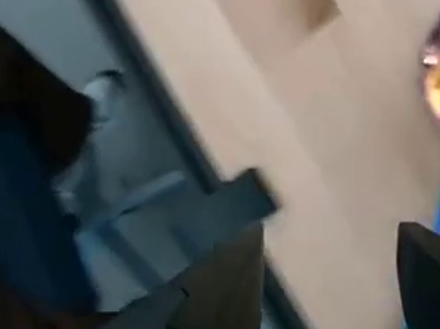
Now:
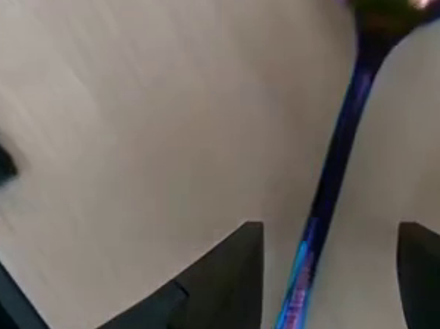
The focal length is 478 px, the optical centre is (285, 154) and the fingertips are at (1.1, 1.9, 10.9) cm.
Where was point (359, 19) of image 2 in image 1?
out of view
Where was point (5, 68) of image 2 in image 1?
[279, 157]
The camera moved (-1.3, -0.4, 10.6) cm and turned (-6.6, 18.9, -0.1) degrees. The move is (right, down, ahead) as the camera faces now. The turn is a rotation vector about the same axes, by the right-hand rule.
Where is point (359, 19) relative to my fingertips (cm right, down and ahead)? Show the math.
Same point in image 1: out of view, so can't triangulate
Depth by eye: about 9.3 cm
Right of the camera = (x - centre x) * depth / focal length = (359 - 285) * 9.3 / 478 = 1.4 cm
Down from the camera = (y - centre y) * depth / focal length = (19 - 154) * 9.3 / 478 = -2.6 cm
From the fingertips = (right, down, depth) - fingertips = (1.4, -2.6, 9.3) - (1.1, 1.9, 10.9) = (0.3, -4.5, -1.6) cm
If I closed now, would that point be between the fingertips? no
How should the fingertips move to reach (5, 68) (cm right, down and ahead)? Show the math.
Same point in image 1: (279, 157)
Lens distortion: small
Corrected for the turn = (279, 157) rotated by (6.6, -18.9, 0.1) degrees = (114, 100)
Shift in x = 114 - 5 = 109 px
Pixels from centre = 114 - 285 = -171 px
Depth = (focal length * move right - pixels from centre * move ahead) / shift = (478 * (-1.3) - (-171) * 10.6) / 109 = (-621.4 - (-1812.6)) / 109 = 1191.2 / 109 = 10.9 cm
Right of the camera = (x - centre x) * depth / focal length = (5 - 285) * 10.9 / 478 = -6.4 cm
Down from the camera = (y - centre y) * depth / focal length = (68 - 154) * 10.9 / 478 = -2.0 cm
From the fingertips = (right, down, depth) - fingertips = (-6.4, -2.0, 10.9) - (1.1, 1.9, 10.9) = (-7.5, -3.9, 0.0) cm
If I closed now, would that point be between the fingertips? no
